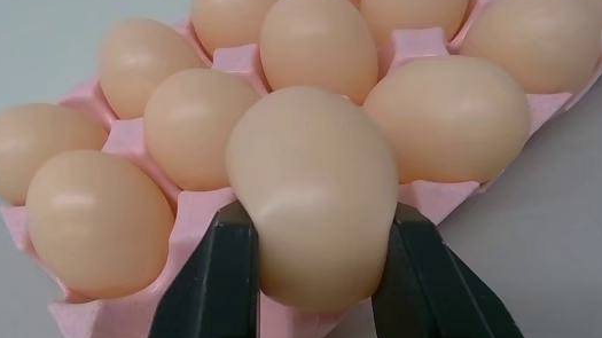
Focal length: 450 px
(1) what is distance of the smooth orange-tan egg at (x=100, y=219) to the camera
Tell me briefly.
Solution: I'd estimate 12.1 cm.
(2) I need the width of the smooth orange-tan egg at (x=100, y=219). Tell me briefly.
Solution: Somewhere near 4.4 cm.
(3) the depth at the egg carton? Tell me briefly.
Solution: I'd say 11.5 cm.
